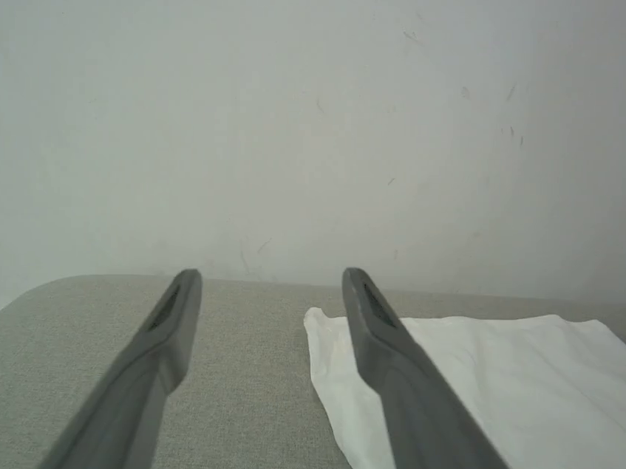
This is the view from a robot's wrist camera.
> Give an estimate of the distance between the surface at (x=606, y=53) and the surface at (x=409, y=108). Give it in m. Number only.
0.270
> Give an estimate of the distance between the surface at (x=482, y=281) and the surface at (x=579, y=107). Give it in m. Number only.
0.303
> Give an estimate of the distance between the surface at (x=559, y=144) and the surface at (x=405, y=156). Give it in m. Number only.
0.226
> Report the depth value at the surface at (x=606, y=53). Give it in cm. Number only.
49.7
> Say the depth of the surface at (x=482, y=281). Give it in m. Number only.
0.653
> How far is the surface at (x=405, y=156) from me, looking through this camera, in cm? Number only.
55.9
